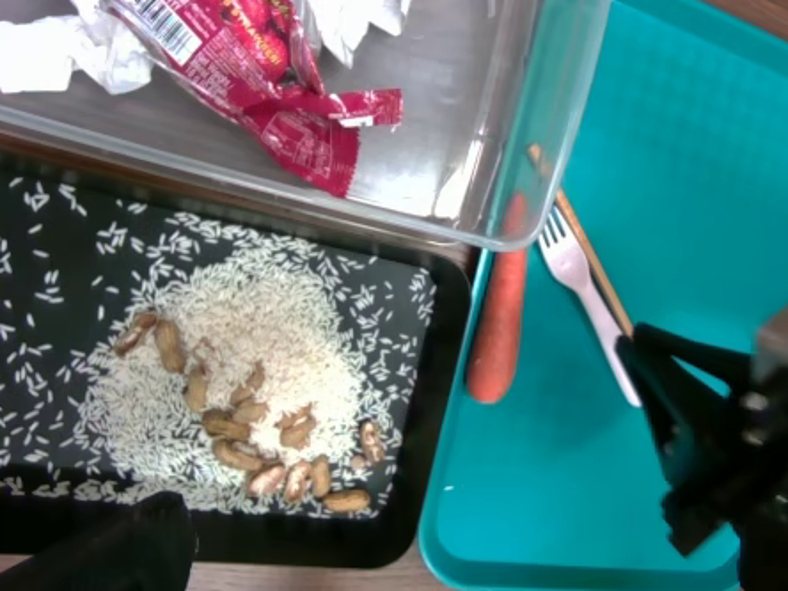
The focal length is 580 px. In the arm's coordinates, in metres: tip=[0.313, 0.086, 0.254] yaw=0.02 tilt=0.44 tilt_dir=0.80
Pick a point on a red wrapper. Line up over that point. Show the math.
Red wrapper: pixel (263, 78)
Going straight down, the gripper lands at: (325, 313)
Error right in the picture ≈ -0.030 m
Error up in the picture ≈ 0.122 m
Picture right, in the arm's axes = (cos(yaw), sin(yaw)) = (cos(0.02), sin(0.02)) = (1.000, 0.020)
Picture up, in the arm's axes = (-sin(yaw), cos(yaw)) = (-0.020, 1.000)
Move = error right × picture right + error up × picture up = -0.030 × (1.000, 0.020) + 0.122 × (-0.020, 1.000) = (-0.032, 0.121) m
Target = tip + move = (0.313, 0.086) + (-0.032, 0.121) = (0.281, 0.207) m
Distance to move = √((-0.032)² + 0.121²) = 0.125 m
Lined up before the move (within 0.02 m)? 0.125 ≥ 0.02, so no
